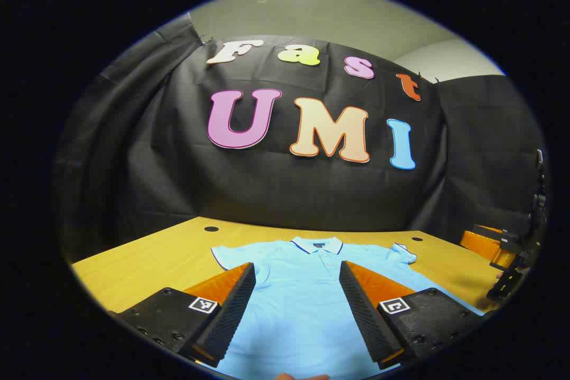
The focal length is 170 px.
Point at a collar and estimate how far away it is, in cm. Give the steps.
Position in the image: (306, 243)
Endpoints: (295, 244), (342, 246)
Span in pixels = √((342 − 295)² + (246 − 244)²) = 47 px
Actual span ≈ 13.9 cm
Distance = focal length × actual span / span in pixels = 170 × 13.9 / 47 = 50.3 cm
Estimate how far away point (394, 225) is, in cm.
66.4
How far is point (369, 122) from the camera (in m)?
0.616
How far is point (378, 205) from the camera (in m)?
0.647
